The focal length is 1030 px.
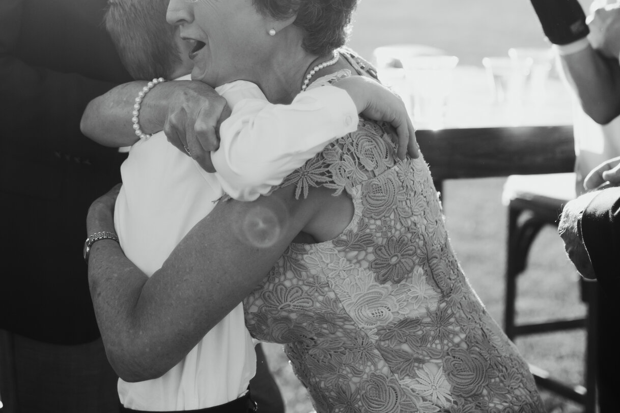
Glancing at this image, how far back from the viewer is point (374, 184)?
5.98 ft

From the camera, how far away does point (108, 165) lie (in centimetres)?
240

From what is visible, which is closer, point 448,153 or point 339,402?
point 339,402

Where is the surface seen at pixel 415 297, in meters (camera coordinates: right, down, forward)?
(0.19, 0.16, 1.87)

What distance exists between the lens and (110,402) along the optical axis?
2.53 m

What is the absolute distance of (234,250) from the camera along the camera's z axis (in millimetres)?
1725

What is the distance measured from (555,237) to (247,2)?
7204 mm

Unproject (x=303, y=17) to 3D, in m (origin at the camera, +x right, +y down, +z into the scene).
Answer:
(-0.01, -0.35, 1.90)

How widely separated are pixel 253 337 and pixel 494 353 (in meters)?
0.45

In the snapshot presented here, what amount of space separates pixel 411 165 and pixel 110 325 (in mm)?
622

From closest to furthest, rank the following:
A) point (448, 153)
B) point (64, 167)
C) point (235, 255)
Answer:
point (235, 255) → point (64, 167) → point (448, 153)

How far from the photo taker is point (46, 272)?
7.89ft

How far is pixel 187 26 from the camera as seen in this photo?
6.41 feet

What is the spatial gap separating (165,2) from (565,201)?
7.58ft

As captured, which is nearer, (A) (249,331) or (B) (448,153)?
(A) (249,331)

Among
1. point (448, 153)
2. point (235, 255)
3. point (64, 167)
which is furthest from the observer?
point (448, 153)

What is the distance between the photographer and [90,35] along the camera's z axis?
240 cm

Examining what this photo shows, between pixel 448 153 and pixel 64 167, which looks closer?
pixel 64 167

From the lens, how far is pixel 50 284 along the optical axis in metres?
2.40

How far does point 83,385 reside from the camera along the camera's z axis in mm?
2464

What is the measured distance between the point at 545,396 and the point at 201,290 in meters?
3.70

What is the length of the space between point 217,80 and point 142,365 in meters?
0.55

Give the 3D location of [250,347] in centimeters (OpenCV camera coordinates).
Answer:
(-11, 27, 196)
